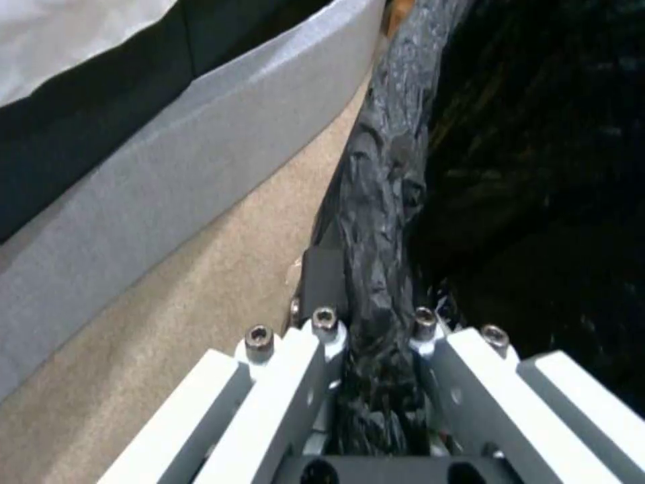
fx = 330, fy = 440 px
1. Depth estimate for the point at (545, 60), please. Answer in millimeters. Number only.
176
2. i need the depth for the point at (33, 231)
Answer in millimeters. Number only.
343
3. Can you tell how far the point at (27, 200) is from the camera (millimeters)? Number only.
312
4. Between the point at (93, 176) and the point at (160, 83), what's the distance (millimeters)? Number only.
114
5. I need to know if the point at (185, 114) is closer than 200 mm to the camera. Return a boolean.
false
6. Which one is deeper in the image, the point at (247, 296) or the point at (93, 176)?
point at (247, 296)
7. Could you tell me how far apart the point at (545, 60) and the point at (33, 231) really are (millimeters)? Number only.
465
